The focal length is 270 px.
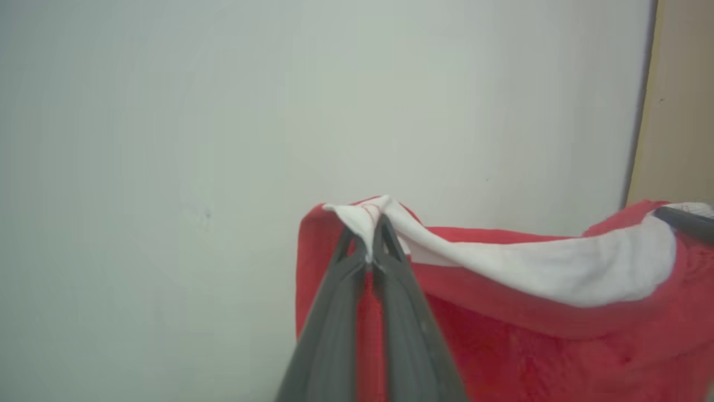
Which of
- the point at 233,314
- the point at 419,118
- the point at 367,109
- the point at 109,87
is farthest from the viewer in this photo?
the point at 419,118

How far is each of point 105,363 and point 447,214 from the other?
63.0 centimetres

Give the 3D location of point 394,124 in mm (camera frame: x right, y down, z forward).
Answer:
(69, -163, 502)

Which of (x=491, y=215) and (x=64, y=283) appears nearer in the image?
(x=64, y=283)

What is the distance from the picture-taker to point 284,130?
403 mm

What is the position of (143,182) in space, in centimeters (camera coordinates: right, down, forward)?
(-26.7, -3.8, 32.8)

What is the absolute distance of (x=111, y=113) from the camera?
11.89 inches

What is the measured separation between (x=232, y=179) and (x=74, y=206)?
0.178 meters

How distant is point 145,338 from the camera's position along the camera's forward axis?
354mm

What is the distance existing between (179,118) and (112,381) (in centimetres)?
36.2

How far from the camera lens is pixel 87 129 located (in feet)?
0.962

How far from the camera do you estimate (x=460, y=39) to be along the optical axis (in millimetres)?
591

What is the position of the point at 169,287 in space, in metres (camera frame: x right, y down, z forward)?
(-0.256, 0.103, 0.360)

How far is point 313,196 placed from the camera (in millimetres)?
444

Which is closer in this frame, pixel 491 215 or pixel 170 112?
pixel 170 112

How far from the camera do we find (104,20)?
0.917 feet

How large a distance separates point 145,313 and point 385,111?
481 mm

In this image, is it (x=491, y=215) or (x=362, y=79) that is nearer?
(x=362, y=79)

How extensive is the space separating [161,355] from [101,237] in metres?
0.182

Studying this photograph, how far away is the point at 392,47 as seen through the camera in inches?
20.24

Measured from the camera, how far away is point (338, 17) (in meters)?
0.427

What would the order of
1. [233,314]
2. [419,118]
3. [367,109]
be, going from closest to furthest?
[233,314]
[367,109]
[419,118]

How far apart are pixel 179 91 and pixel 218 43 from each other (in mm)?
79
